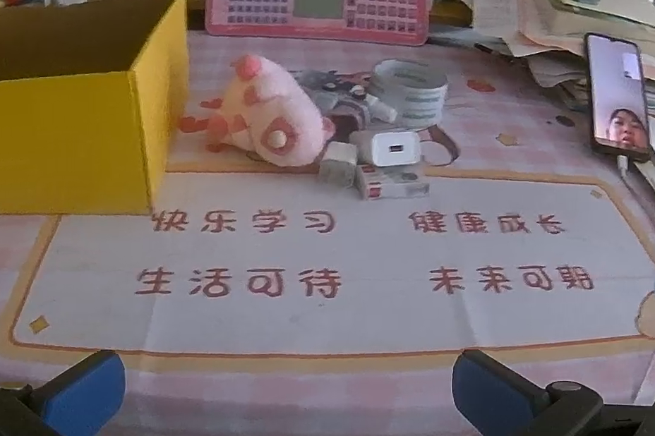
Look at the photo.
A tray lid slides in from the camera's right side. Which is hidden last: the phone or the pink plush toy?
=> the pink plush toy
Suppose the phone leans over sideways onto the pink plush toy. Which side of the phone should be propped, left or right, camera's view?
=> left
